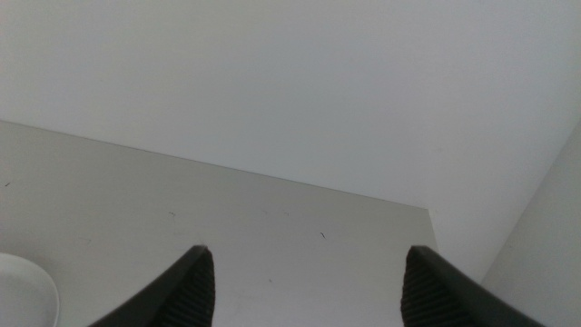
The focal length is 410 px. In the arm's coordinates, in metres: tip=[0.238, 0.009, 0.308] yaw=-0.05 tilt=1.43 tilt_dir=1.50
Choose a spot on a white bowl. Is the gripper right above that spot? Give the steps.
White bowl: at (22, 286)
Spot straight below the gripper: below the picture
Error right in the picture ~ -0.252 m
Error up in the picture ~ 0.218 m
Picture right, in the arm's axes = (cos(yaw), sin(yaw)) = (cos(-0.05), sin(-0.05)) = (0.999, -0.050)
Picture up, in the arm's axes = (-sin(yaw), cos(yaw)) = (0.050, 0.999)
Move = error right * picture right + error up * picture up = -0.252 * (0.999, -0.050) + 0.218 * (0.050, 0.999) = (-0.241, 0.230) m
Goal = tip + move = (0.238, 0.009) + (-0.241, 0.230) = (-0.003, 0.239) m
Length of the move = sqrt((-0.241)**2 + 0.230**2) = 0.333 m
Lined up (within 0.02 m)? 0.333 >= 0.02, so no
